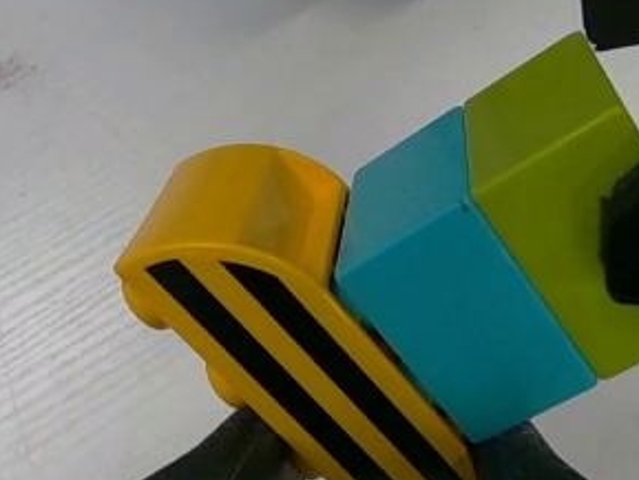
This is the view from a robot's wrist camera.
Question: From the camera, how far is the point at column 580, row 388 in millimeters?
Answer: From where the picture was taken, the point at column 580, row 388 is about 105 mm away.

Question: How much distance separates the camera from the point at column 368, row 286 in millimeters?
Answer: The distance from the camera to the point at column 368, row 286 is 102 mm.

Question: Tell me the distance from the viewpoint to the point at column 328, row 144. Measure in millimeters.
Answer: The point at column 328, row 144 lies at roughly 343 mm from the camera.

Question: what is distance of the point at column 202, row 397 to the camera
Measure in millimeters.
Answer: Relative to the camera, the point at column 202, row 397 sits at a depth of 322 mm.

